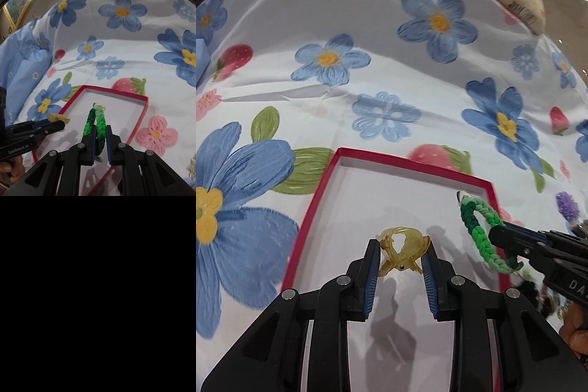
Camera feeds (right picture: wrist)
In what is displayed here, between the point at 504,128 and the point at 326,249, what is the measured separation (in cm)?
45.7

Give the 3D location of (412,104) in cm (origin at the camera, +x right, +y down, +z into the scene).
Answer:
(3.4, -16.0, 29.8)

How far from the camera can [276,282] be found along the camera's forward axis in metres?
0.134

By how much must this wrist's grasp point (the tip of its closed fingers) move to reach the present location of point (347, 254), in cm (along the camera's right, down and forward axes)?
(-4.9, 2.0, 4.2)

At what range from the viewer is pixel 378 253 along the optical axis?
112mm

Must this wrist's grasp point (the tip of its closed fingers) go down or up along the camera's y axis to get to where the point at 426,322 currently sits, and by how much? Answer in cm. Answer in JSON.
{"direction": "down", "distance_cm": 8.5}

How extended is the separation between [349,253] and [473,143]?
269 millimetres

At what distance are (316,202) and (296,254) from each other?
5.8 centimetres

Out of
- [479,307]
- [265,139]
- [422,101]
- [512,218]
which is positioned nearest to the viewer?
[479,307]

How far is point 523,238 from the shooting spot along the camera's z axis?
0.119 m

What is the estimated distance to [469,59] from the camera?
30.2 cm

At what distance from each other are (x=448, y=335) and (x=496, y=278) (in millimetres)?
90

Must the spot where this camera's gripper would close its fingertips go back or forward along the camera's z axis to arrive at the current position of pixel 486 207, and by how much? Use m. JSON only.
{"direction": "forward", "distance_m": 0.021}

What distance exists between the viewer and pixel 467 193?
249 mm

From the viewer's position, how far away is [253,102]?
22.0 cm

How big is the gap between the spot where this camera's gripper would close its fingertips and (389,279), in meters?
0.058

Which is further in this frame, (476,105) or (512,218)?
(476,105)

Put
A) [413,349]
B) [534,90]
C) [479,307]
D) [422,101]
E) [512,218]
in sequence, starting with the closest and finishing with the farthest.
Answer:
[479,307] < [413,349] < [512,218] < [422,101] < [534,90]

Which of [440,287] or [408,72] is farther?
[408,72]

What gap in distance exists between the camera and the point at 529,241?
0.114 meters

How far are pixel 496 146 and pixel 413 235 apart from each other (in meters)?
0.305

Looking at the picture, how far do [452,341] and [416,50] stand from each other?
458 millimetres

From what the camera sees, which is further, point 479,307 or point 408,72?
point 408,72

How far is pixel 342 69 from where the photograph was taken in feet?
0.879

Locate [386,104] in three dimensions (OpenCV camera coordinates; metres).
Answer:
(-0.009, -0.152, 0.281)

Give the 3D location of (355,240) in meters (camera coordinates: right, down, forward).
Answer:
(-0.037, 0.045, 0.182)

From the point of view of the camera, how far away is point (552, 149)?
42.6 cm
